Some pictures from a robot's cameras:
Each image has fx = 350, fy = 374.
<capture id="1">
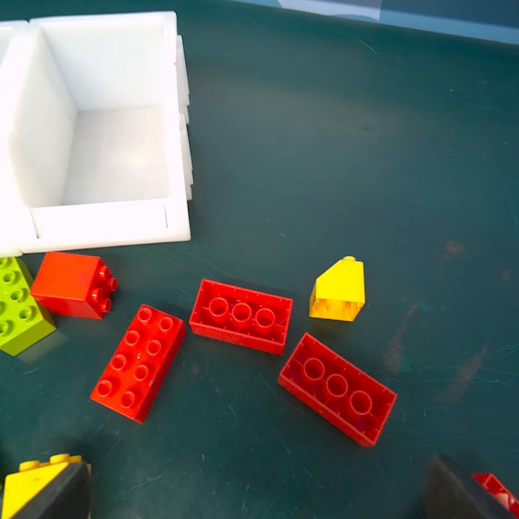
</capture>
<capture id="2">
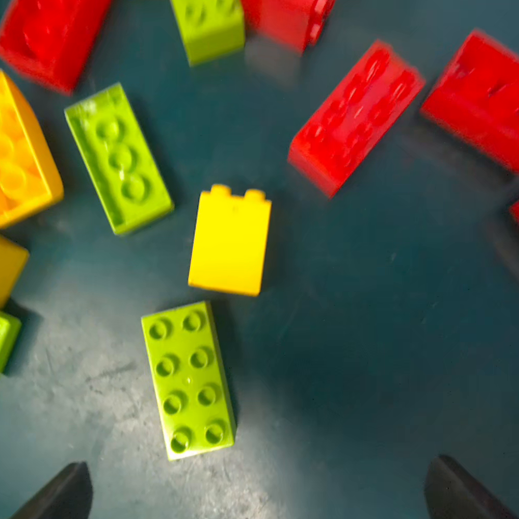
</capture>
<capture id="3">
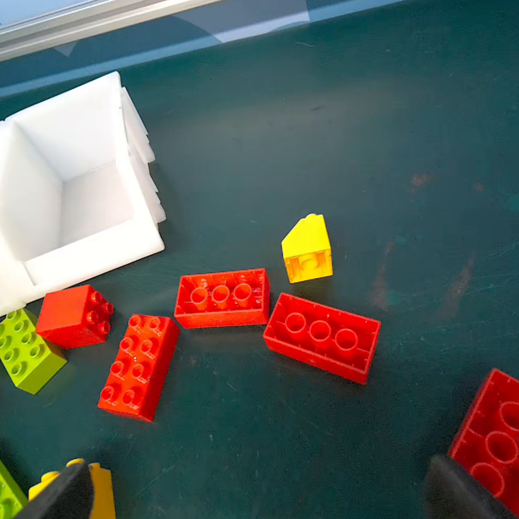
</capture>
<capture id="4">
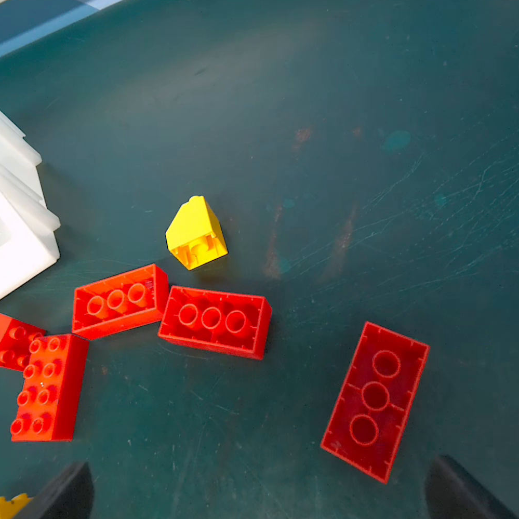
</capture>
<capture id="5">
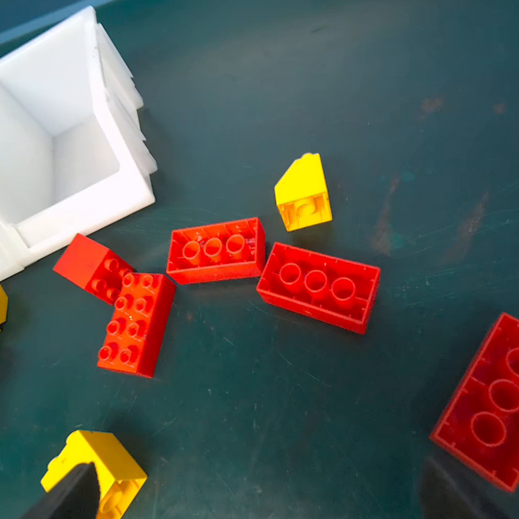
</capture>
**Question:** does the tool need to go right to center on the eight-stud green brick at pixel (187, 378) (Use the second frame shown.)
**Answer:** no

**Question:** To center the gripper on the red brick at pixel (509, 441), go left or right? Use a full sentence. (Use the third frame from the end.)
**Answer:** The side of the gripper that the red brick at pixel (509, 441) is on is the right.

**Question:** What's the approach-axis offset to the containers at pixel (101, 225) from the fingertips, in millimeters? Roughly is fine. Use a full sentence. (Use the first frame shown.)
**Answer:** Counting only the direction the gripper points, the containers at pixel (101, 225) are ahead of the jaw tips by 180mm.

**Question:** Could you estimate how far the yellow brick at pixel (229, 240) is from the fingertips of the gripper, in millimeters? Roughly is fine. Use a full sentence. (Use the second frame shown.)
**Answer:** The straight-line distance between the gripper tips and the yellow brick at pixel (229, 240) is 92mm.

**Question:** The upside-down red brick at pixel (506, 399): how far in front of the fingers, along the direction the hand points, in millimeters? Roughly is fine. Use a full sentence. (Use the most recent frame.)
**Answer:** Along the gripper's pointing direction, the upside-down red brick at pixel (506, 399) lies ahead of the fingertips by 54mm.

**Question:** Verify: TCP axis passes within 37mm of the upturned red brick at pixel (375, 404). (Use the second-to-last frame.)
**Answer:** no

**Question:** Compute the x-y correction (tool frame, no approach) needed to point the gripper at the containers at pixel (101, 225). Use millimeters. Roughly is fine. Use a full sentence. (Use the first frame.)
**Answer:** Aiming the tool tip at the containers at pixel (101, 225) without moving forward requires 99mm left and 9mm up.

